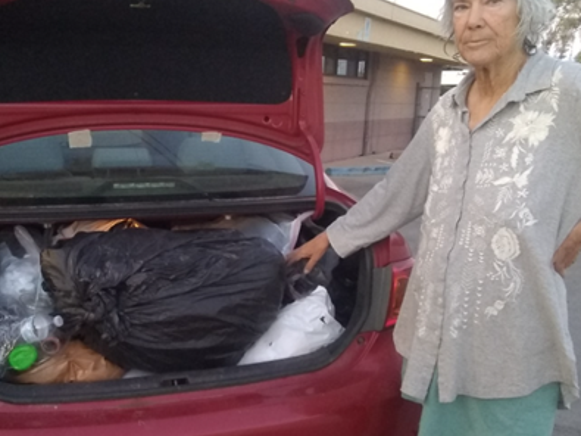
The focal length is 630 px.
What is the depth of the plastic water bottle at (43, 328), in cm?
207.0
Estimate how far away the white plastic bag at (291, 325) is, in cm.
215.0
